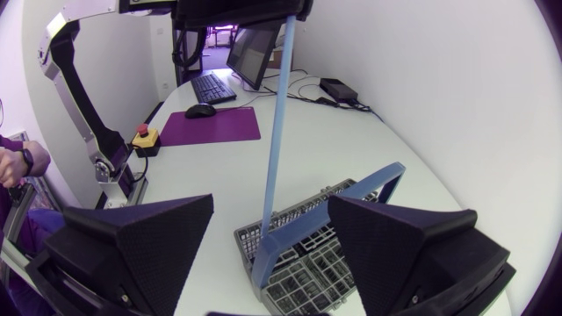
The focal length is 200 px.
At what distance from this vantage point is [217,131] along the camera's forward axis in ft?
2.152

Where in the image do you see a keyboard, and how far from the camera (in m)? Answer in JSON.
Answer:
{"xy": [212, 88], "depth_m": 0.954}

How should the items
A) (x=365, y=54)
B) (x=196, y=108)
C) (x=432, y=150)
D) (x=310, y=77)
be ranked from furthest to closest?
1. (x=310, y=77)
2. (x=365, y=54)
3. (x=196, y=108)
4. (x=432, y=150)

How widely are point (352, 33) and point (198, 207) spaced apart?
1184 mm

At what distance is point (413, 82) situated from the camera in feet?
1.956

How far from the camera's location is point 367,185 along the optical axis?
0.184 meters

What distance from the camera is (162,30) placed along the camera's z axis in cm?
201.8

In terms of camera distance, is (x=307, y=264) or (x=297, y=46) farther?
(x=297, y=46)

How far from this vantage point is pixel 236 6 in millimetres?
91

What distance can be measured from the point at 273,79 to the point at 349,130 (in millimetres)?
653

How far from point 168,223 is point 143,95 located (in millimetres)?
2670

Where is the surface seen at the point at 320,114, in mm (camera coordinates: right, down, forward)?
(199, -139, 806)

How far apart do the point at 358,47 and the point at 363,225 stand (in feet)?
3.599

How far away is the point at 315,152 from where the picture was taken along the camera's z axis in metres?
0.587

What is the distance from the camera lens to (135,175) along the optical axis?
1.303 ft

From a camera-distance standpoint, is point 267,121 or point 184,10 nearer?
point 184,10

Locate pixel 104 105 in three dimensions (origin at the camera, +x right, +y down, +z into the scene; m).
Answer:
(-1.536, -0.386, 1.315)

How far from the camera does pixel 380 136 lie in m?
0.695
